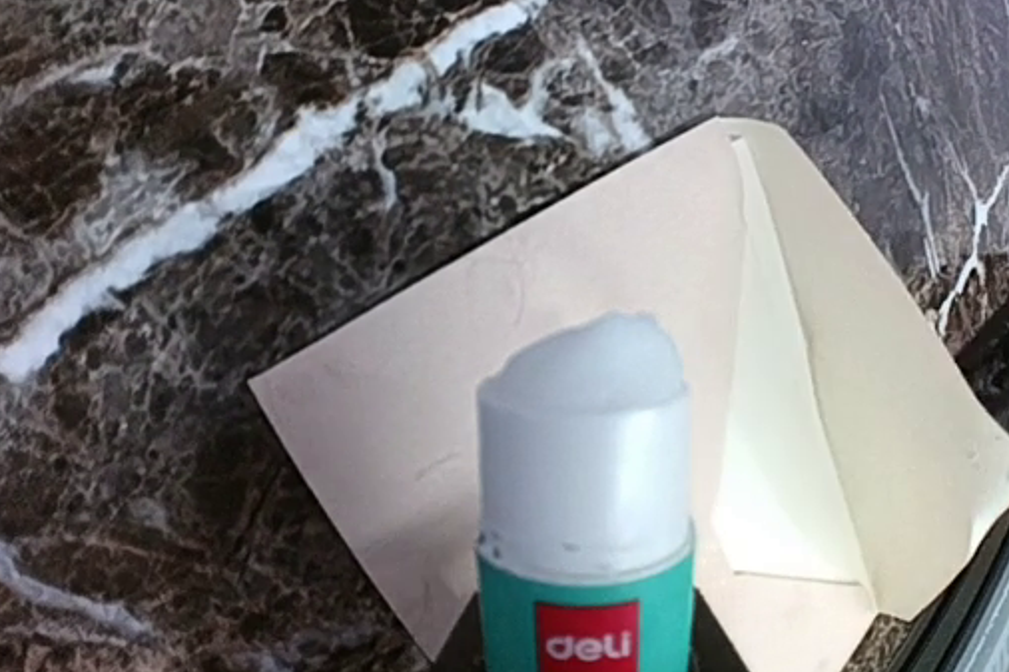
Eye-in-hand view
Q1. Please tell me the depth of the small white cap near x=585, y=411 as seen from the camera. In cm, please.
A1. About 5.7 cm

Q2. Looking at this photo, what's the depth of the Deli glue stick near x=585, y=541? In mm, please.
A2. About 57 mm

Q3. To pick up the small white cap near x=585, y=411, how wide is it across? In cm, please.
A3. About 1.9 cm

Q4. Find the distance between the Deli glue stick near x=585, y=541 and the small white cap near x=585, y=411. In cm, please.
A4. About 1.2 cm

